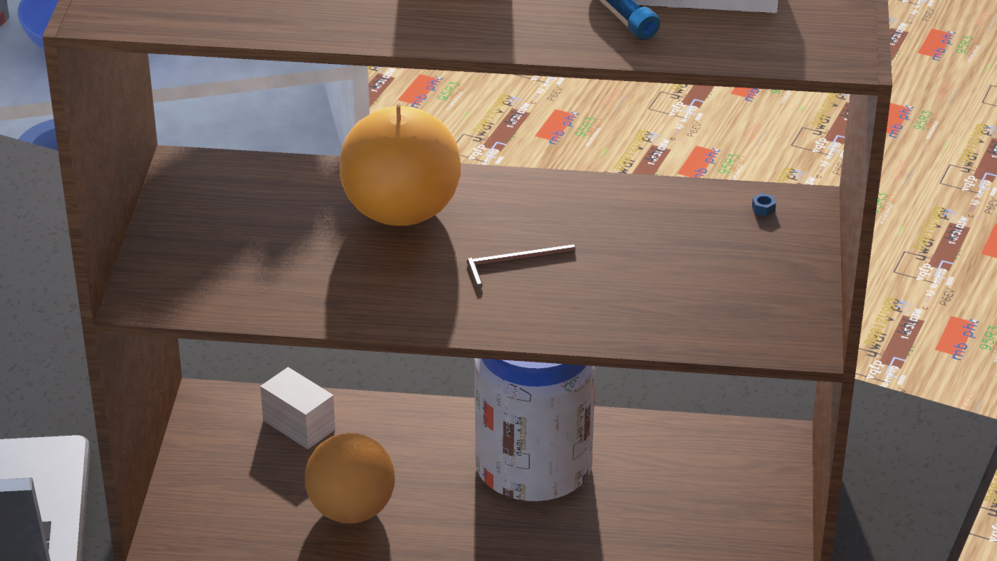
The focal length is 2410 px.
From the camera's point of view, is the jar at (533, 427) more than 2.6 m away? no
The nut at (763, 204) and pixel (0, 166): which is further from the camera? pixel (0, 166)
Is the separation between the block at (298, 408) and the camera under 0.78 m? no
Tell me the distance from the camera to the hex key at (511, 258). 1.41 m
Which of pixel (879, 263) and pixel (122, 240) is at the greater distance from the camera? pixel (879, 263)
For pixel (553, 199) and pixel (266, 149), which is farther from the camera? pixel (266, 149)
